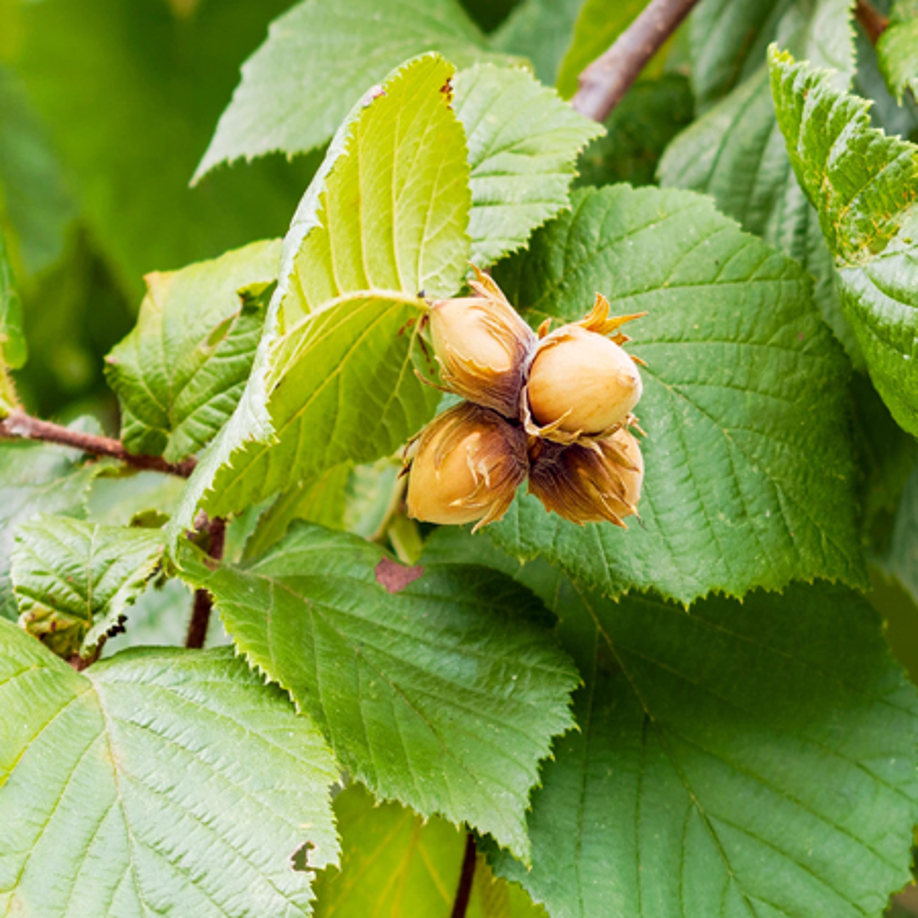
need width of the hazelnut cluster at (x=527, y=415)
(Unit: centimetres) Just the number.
3.8
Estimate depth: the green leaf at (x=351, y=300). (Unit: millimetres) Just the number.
260
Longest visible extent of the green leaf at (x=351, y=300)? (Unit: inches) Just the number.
3.7
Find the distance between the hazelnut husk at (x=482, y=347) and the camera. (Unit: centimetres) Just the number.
23.6
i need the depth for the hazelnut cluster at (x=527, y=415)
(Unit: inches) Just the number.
9.2
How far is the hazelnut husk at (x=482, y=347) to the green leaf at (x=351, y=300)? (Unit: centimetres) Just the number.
3.4
